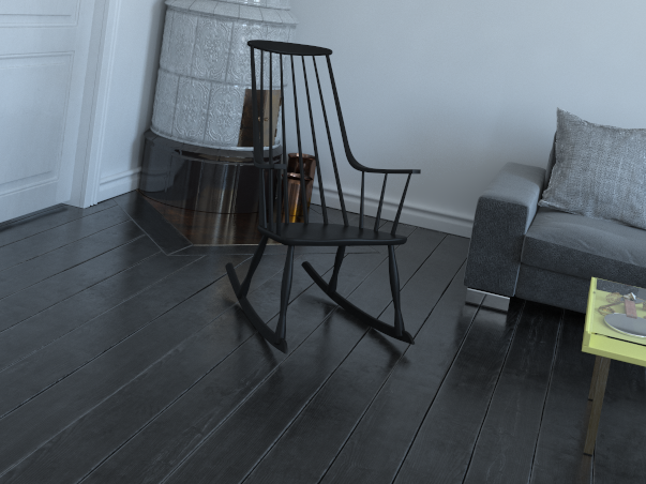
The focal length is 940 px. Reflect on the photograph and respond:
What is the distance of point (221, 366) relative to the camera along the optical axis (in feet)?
10.5

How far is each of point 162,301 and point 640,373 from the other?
6.01 feet

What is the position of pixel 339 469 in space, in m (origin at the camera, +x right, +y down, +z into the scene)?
(0.05, 0.60, 2.68)

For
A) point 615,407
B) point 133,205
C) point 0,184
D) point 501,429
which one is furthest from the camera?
point 133,205

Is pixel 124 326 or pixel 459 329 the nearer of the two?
pixel 124 326

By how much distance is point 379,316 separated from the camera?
12.8 feet

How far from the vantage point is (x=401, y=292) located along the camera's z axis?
4.18 meters

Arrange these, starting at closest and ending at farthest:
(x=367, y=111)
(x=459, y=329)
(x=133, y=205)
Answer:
(x=459, y=329) < (x=133, y=205) < (x=367, y=111)

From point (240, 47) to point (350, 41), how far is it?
0.75 metres

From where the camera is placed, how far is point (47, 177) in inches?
177

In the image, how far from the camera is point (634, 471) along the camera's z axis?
2902 mm

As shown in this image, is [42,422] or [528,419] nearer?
[42,422]

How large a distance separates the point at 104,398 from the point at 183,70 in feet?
7.76

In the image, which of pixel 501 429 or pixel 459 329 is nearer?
pixel 501 429

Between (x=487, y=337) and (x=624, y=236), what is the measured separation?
0.85 m

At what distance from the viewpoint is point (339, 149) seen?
5380 millimetres

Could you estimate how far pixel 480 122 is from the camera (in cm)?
510

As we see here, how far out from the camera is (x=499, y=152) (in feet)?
16.8

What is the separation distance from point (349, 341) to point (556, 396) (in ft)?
2.49

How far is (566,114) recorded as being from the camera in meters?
4.48

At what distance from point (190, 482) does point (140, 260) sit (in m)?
1.71

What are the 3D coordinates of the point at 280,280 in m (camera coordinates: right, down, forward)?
(-0.18, 0.16, 4.11)

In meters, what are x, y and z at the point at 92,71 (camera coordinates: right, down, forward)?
(-1.11, -0.82, 4.55)
